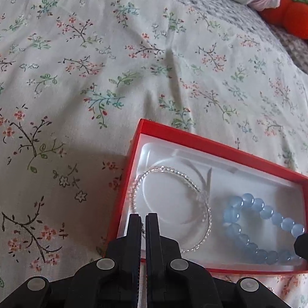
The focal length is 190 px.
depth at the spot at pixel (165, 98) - 244 mm.
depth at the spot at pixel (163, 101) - 240 mm.
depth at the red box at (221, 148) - 166 mm.
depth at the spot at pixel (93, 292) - 61 mm.
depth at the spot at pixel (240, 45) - 348 mm.
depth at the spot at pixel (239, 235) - 149 mm.
